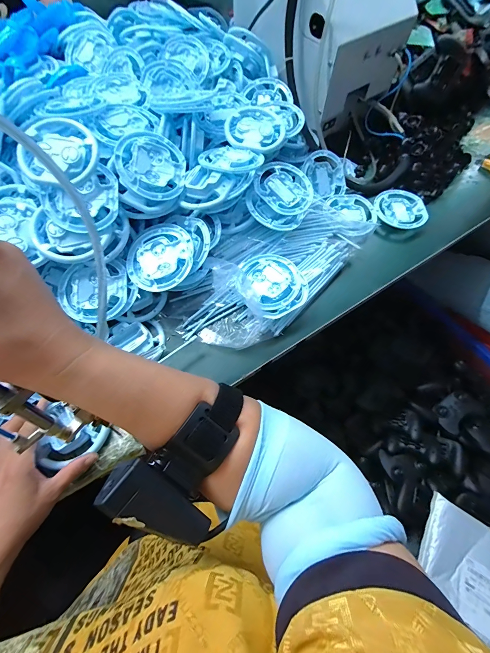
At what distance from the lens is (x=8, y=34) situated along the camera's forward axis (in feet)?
1.700

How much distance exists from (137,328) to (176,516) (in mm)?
331

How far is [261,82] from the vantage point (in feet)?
1.851

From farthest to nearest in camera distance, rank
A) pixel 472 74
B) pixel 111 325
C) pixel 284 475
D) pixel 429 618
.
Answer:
pixel 472 74, pixel 111 325, pixel 284 475, pixel 429 618

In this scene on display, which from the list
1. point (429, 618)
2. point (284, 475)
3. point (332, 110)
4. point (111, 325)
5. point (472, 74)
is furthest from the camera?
point (472, 74)

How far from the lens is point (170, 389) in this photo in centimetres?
19.1

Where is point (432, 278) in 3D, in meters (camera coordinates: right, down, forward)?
(0.566, -0.146, 0.875)

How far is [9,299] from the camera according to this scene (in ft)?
0.513

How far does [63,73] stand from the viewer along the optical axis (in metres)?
0.527

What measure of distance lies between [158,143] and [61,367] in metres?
0.418

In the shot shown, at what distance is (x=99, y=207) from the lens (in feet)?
1.356

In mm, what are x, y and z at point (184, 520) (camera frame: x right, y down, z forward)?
(-40, 129, 192)

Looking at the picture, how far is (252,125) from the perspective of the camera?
1.665ft

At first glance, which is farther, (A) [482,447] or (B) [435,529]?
(A) [482,447]

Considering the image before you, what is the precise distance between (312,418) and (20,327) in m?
0.758

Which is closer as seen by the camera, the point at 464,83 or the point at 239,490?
the point at 239,490

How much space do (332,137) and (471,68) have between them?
0.376 m

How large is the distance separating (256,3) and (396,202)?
1.511 feet

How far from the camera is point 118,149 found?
0.422 metres

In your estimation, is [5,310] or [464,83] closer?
[5,310]

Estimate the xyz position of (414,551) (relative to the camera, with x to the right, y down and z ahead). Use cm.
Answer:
(38.3, 50.9, 65.5)

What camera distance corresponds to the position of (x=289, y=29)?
516 millimetres

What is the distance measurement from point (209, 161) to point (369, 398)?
0.694 metres
